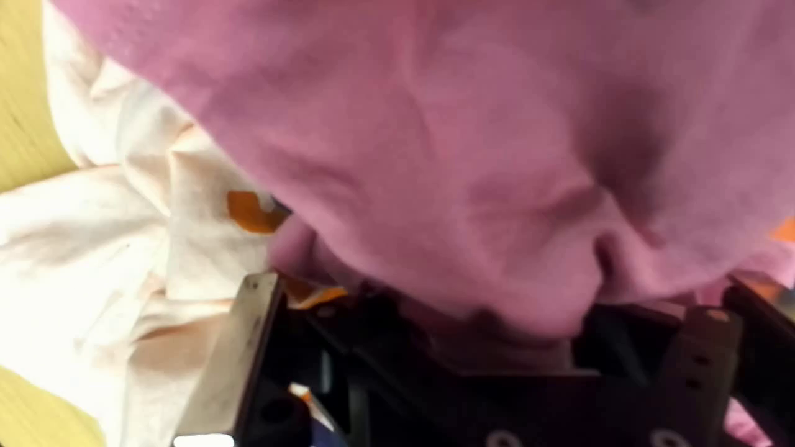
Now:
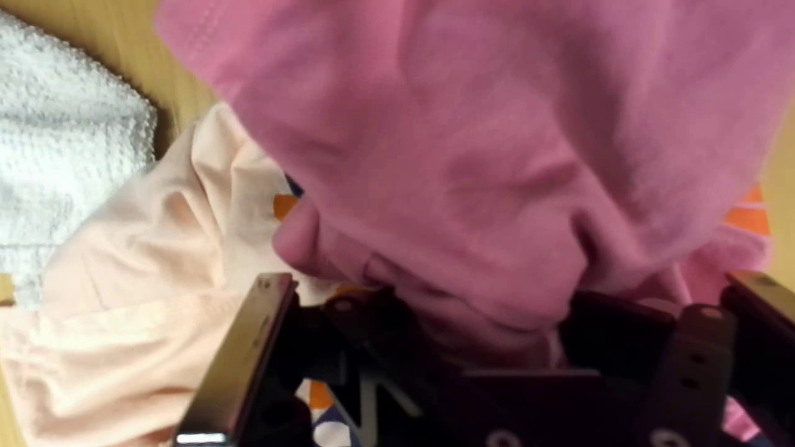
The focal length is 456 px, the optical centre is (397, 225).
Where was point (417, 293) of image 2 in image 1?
moved
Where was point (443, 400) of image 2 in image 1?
on the gripper
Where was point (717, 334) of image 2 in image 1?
on the gripper
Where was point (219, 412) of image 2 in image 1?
on the gripper
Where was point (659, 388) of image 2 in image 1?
on the gripper
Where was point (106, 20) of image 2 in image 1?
out of view
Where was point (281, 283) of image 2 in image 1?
moved
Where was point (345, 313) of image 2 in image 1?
on the gripper
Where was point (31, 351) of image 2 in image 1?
out of view
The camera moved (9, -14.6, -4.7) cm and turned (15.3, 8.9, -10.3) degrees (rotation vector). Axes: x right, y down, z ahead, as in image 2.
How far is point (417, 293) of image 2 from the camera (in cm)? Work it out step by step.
In image 1: it moved, so can't triangulate
Depth by eye: about 12.2 cm
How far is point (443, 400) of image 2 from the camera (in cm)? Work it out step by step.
In image 1: it moves with the camera, so can't triangulate
Depth by eye: about 8.0 cm
